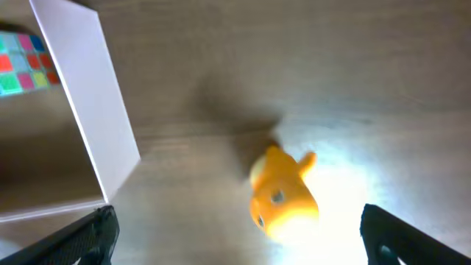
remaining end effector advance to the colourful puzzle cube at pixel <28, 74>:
17 cm
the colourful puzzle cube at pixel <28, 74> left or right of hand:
left
